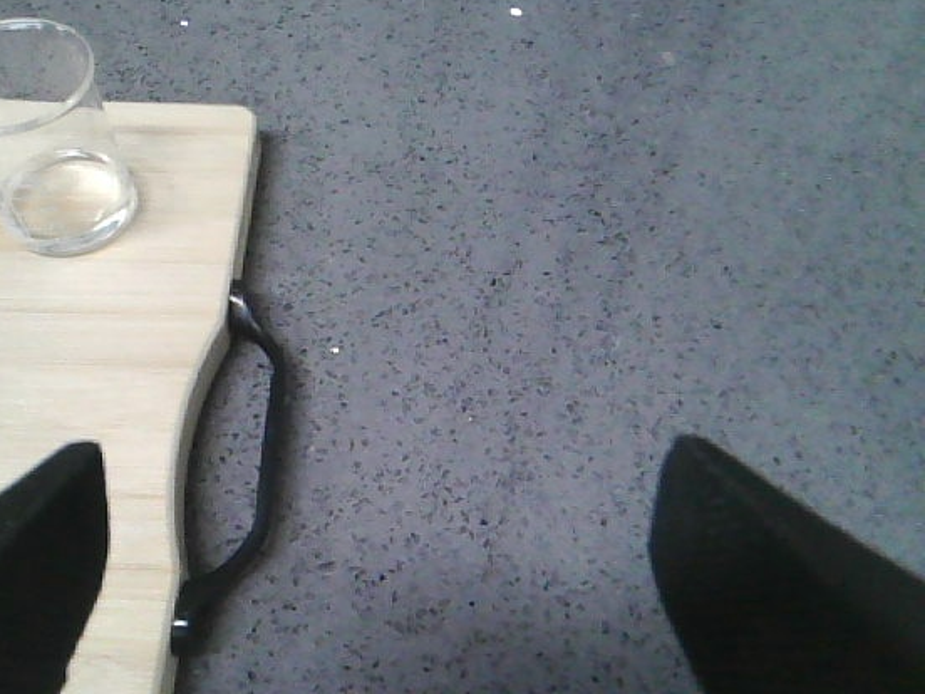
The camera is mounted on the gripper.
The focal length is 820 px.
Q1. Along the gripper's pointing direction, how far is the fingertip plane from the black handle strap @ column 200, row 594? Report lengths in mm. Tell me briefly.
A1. Something like 71 mm.

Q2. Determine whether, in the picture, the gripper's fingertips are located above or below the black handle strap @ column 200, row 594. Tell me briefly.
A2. The gripper's fingertips appear above the black handle strap @ column 200, row 594 in the picture.

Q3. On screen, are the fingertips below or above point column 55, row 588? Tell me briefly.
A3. In the image, the fingertips are above point column 55, row 588.

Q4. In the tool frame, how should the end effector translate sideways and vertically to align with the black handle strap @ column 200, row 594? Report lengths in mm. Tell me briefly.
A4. You'd move 50 mm to the left and 80 mm down.

